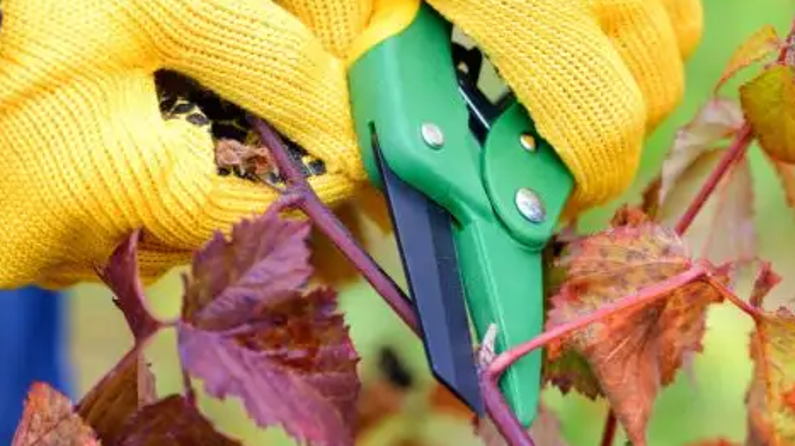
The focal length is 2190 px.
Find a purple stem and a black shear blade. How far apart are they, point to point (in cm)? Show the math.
Purple stem: pixel (334, 227), depth ≈ 55.8 cm
Black shear blade: pixel (433, 281), depth ≈ 55.2 cm
Gap in the image plane ≈ 2.9 cm
Depth gap = 55.8 - 55.2 = 0.6 cm
Straight-line distance = √(gap in the image plane² + depth gap²) = √(2.9² + 0.6²) = 3.0 cm
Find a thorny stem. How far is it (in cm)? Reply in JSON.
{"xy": [748, 130], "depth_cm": 60.1}
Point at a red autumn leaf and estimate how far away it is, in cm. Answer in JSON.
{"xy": [632, 329], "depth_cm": 56.5}
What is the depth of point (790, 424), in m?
0.57
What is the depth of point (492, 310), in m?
0.56
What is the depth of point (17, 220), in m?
0.56
